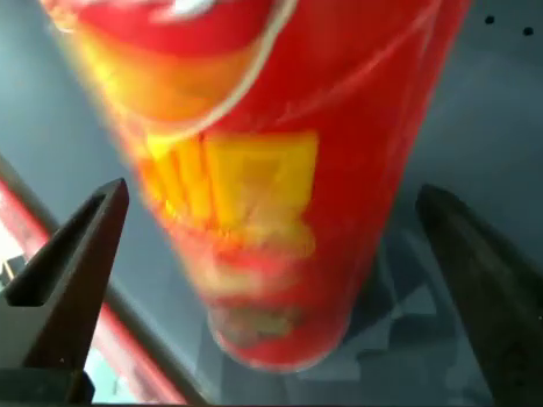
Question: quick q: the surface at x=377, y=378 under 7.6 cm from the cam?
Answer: no

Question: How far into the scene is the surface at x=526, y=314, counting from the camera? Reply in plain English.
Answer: 7.6 cm from the camera.

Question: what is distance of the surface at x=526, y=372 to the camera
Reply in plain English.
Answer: I'd say 7.7 cm.

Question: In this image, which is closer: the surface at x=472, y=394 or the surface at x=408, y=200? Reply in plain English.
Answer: Closer: the surface at x=472, y=394

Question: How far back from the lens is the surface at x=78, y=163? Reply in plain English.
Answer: About 23.2 cm.

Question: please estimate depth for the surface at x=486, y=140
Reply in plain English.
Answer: The camera is 21.4 cm from the surface at x=486, y=140.

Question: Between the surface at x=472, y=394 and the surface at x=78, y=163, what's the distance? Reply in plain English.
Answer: That's roughly 23.9 cm.

